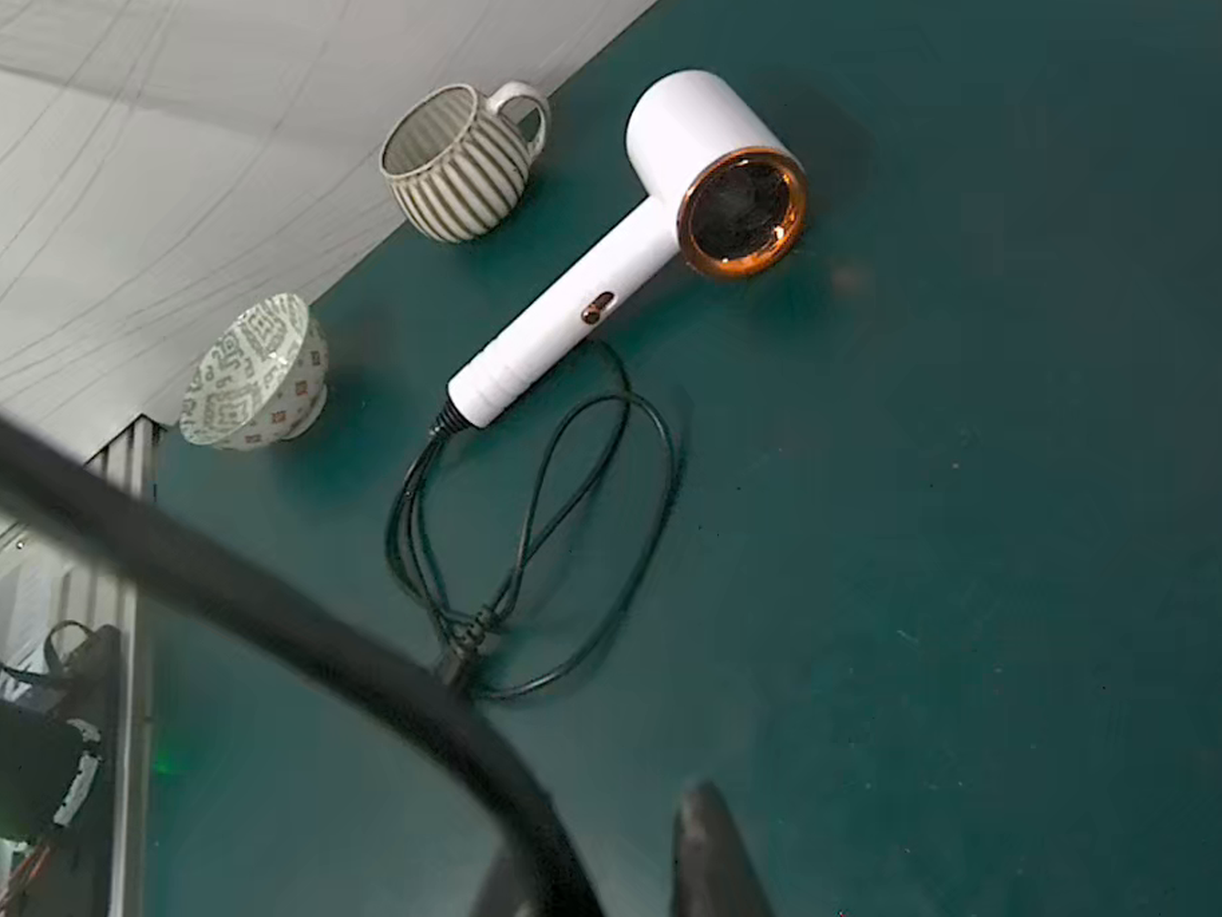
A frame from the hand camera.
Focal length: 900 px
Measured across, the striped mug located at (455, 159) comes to 5 inches.
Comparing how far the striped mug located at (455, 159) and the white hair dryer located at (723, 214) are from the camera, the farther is the striped mug.
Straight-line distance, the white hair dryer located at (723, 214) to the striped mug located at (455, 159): 9 inches.
